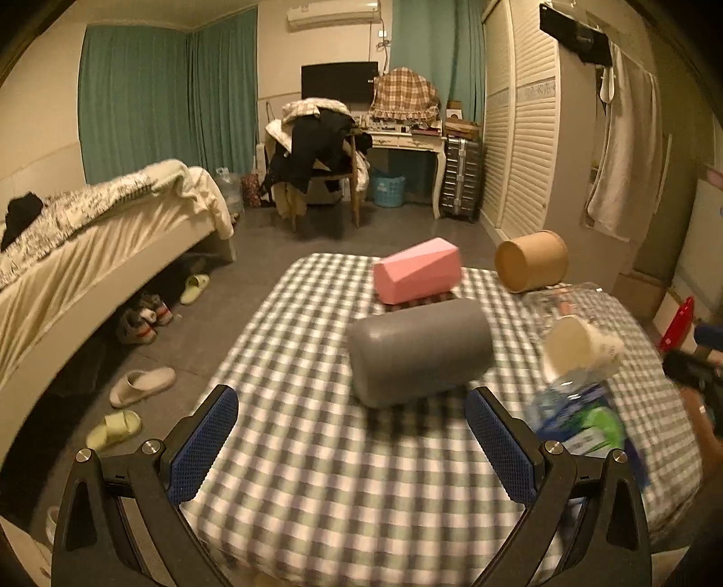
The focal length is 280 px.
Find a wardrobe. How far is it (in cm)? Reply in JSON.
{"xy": [520, 136], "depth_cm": 126.3}
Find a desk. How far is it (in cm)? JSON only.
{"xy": [407, 140], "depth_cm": 186.5}
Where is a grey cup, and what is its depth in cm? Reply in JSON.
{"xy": [420, 352], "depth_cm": 17.5}
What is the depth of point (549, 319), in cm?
23.0
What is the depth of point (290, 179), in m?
1.565
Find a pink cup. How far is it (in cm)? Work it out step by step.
Pixel: (418, 271)
Endpoints: (410, 247), (424, 297)
Span in pixels = sqrt((424 - 410)**2 + (297 - 247)**2) = 52 px
True span ~ 5.9 cm
Distance from the camera = focal length * true span / span in pixels = 280 * 5.9 / 52 = 31.8 cm
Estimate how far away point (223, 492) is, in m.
0.143
